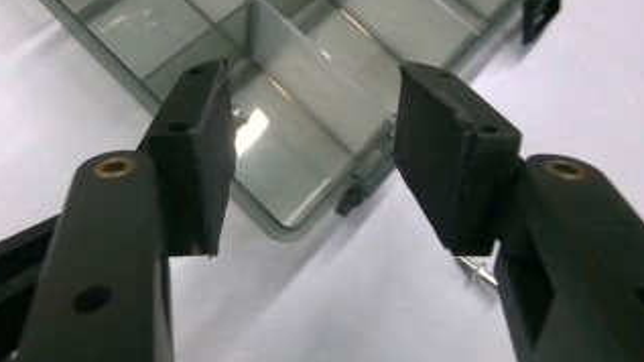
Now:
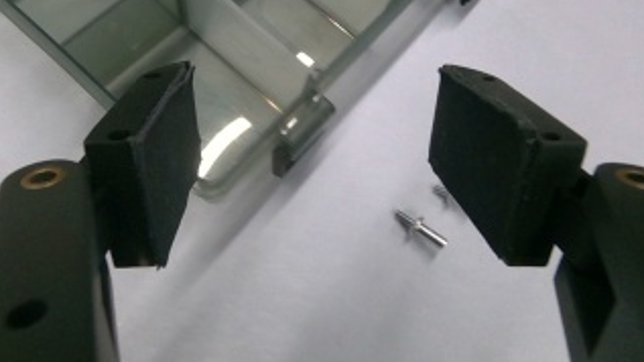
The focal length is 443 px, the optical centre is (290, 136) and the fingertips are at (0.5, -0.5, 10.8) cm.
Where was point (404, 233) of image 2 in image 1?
[464, 277]
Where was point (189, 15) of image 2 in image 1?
[256, 47]
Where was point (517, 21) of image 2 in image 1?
[577, 62]
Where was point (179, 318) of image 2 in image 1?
[239, 357]
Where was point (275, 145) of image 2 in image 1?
[346, 188]
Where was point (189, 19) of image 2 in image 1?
[255, 51]
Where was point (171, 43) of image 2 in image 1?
[235, 74]
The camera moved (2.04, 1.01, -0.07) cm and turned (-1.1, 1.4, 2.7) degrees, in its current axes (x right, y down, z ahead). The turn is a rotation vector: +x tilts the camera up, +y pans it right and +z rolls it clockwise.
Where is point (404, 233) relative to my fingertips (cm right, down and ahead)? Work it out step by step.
Same point in image 1: (464, 277)
Lens distortion: small
Without the rotation = (464, 277) rotated by (1.1, -1.4, -2.7) degrees = (457, 258)
Parallax in x = 457 - 404 = 53 px
Pixels from centre = 457 - 290 = 167 px
Depth = (focal length * move right - pixels from centre * move ahead) / parallax = (443 * 2.04 - 167 * (-0.07)) / 53 = (903.72 - (-11.69)) / 53 = 915.41 / 53 = 17.3 cm
Right of the camera = (x - centre x) * depth / focal length = (404 - 290) * 17.3 / 443 = 4.5 cm
Down from the camera = (y - centre y) * depth / focal length = (233 - 136) * 17.3 / 443 = 3.8 cm
Offset = (right, down, depth) - fingertips = (4.5, 3.8, 17.3) - (0.5, -0.5, 10.8) = (4.0, 4.3, 6.5) cm
Would closing now pinch that exact spot? no
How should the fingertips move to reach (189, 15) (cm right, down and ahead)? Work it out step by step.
Same point in image 1: (256, 47)
Lens distortion: small
Without the rotation = (256, 47) rotated by (1.1, -1.4, -2.7) degrees = (241, 40)
Parallax in x = 241 - 189 = 52 px
Pixels from centre = 241 - 290 = -49 px
Depth = (focal length * move right - pixels from centre * move ahead) / parallax = (443 * 2.04 - (-49) * (-0.07)) / 52 = (903.72 - 3.43) / 52 = 900.29 / 52 = 17.3 cm
Right of the camera = (x - centre x) * depth / focal length = (189 - 290) * 17.3 / 443 = -3.9 cm
Down from the camera = (y - centre y) * depth / focal length = (15 - 136) * 17.3 / 443 = -4.7 cm
Offset = (right, down, depth) - fingertips = (-3.9, -4.7, 17.3) - (0.5, -0.5, 10.8) = (-4.4, -4.2, 6.5) cm
Would closing now pinch that exact spot? no
